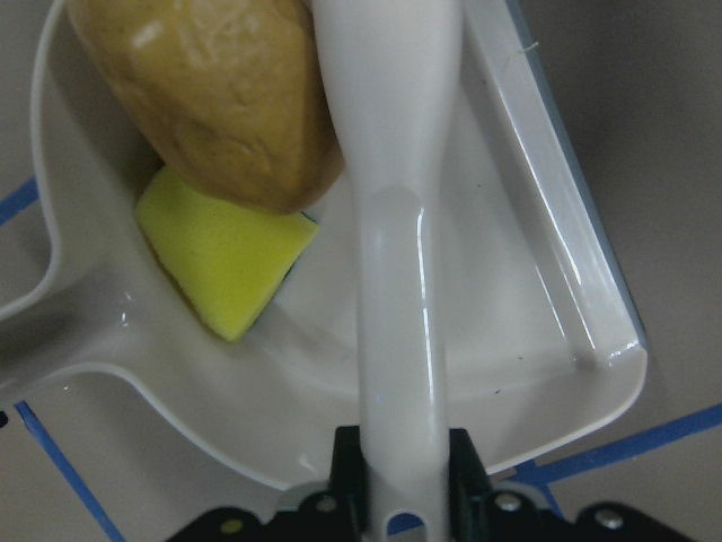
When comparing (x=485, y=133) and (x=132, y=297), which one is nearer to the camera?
(x=132, y=297)

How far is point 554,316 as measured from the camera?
0.221m

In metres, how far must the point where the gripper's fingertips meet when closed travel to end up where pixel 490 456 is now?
0.079

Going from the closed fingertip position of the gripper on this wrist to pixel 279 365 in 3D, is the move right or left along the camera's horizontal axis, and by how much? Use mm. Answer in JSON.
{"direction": "left", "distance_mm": 49}

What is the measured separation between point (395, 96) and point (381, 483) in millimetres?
94

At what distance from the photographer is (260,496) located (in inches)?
10.88

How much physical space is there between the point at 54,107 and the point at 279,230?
3.05 inches

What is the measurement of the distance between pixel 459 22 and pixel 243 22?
0.179ft

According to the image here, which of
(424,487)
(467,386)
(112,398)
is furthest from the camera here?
(112,398)

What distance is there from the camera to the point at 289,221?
0.184 metres

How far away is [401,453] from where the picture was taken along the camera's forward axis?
12.7 centimetres

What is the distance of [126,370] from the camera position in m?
0.165

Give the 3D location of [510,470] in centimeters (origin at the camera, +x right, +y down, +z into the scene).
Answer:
(6.7, 9.6, 24.6)

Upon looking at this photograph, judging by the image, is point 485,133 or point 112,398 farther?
point 112,398

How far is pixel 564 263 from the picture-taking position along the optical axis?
21.4cm

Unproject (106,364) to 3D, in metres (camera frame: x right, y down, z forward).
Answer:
(-0.084, 0.031, 0.167)

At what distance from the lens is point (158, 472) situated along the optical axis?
0.286 metres

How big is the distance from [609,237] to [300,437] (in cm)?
14.6

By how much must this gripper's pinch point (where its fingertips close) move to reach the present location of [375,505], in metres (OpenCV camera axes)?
(-0.009, -0.002, -0.033)

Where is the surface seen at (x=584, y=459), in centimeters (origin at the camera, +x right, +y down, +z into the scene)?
(9.9, 8.7, 23.8)

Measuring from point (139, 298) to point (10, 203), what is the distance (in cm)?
12.6

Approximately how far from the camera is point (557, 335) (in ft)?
0.732

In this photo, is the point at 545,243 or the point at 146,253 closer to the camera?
the point at 146,253

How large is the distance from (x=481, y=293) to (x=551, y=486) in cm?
10.1

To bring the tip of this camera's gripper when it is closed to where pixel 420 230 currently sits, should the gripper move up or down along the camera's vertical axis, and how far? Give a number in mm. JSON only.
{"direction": "up", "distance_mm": 69}

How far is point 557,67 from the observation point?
0.641 feet

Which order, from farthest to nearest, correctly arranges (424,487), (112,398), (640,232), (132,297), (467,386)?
(112,398), (467,386), (640,232), (132,297), (424,487)
